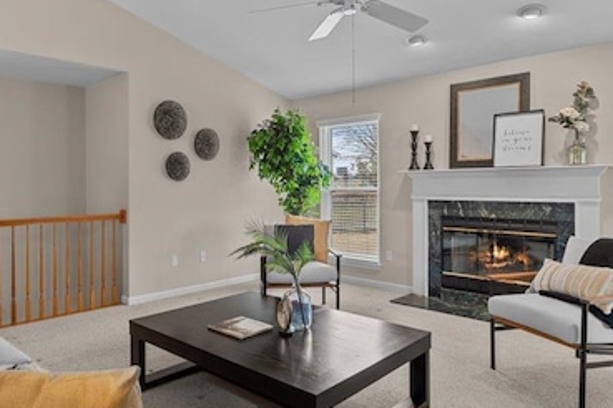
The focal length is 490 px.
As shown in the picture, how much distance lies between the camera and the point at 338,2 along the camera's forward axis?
108 inches

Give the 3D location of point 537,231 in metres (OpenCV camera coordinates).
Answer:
(2.06, 0.23, 4.78)

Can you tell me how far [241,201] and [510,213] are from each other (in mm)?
2853

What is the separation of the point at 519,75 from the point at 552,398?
2.93 metres

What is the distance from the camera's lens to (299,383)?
81.0 inches

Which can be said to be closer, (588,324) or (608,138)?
(588,324)

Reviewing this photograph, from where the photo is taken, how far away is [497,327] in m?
3.49

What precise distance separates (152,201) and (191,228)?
0.60 metres

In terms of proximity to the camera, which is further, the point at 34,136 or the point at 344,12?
the point at 34,136

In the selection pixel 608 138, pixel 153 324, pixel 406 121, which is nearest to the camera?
pixel 153 324

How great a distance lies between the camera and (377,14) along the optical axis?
2.88 metres

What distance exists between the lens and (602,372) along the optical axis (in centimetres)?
342

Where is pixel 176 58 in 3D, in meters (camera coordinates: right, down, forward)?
(-1.37, -1.53, 4.99)

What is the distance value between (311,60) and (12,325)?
12.5 ft

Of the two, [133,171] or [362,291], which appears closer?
[133,171]

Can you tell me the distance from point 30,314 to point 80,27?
8.78 feet

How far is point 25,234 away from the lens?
459cm

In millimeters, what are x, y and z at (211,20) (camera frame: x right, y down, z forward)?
(-905, -1740, 4510)

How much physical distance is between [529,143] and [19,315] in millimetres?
5039

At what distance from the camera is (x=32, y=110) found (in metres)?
4.77

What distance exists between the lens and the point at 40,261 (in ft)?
15.0

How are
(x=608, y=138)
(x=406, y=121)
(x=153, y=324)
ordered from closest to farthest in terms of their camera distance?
(x=153, y=324), (x=608, y=138), (x=406, y=121)

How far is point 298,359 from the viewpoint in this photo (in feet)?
7.66
